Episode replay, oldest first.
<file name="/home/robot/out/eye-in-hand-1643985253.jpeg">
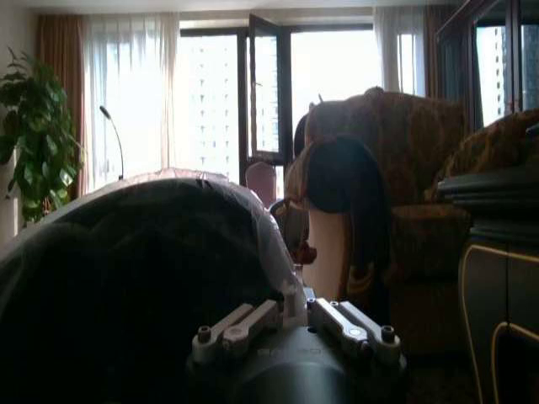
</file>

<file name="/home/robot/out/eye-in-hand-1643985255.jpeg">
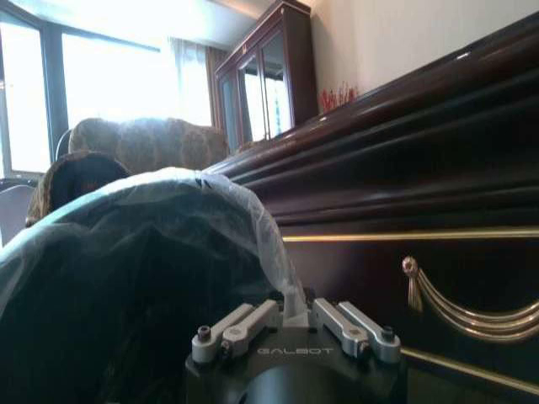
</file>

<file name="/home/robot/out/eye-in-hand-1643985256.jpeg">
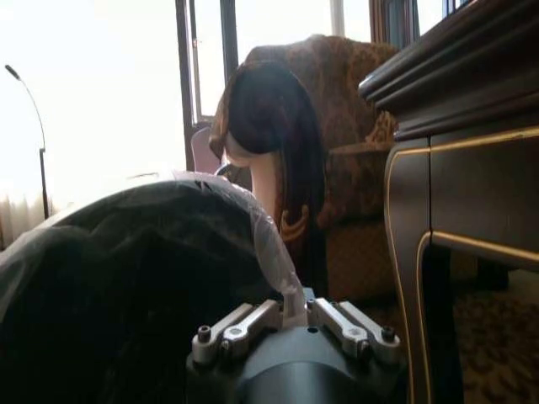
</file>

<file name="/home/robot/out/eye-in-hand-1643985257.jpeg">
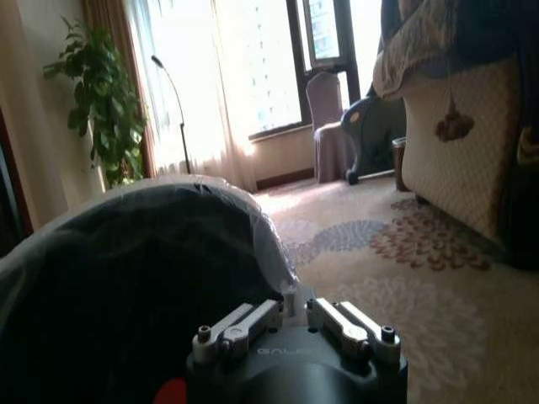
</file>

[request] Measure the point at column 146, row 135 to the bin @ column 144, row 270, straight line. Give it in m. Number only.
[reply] 3.26
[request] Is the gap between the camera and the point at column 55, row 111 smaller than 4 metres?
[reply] yes
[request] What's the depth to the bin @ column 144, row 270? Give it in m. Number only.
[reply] 0.23
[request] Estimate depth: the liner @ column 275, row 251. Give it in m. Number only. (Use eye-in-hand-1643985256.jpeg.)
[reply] 0.22
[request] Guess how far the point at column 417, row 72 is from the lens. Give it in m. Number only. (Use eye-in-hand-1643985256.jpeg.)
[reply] 0.37
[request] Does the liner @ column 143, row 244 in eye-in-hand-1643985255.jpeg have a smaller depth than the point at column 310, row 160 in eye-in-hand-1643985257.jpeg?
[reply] yes
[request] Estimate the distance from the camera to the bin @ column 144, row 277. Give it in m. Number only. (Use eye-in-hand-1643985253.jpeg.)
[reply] 0.25
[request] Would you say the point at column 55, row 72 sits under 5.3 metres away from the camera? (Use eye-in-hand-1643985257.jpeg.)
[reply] yes
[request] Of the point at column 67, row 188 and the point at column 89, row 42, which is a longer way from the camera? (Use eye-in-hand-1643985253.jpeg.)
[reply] point at column 89, row 42
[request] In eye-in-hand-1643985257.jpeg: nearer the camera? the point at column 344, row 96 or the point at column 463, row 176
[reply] point at column 463, row 176
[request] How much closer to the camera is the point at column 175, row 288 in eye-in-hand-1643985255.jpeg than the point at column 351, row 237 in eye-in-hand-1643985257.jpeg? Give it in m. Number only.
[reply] 1.01
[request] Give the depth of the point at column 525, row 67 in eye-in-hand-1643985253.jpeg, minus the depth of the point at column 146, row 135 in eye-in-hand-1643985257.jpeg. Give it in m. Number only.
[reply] -0.91
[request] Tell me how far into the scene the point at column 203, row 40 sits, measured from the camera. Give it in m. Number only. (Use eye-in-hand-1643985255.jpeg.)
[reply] 3.68
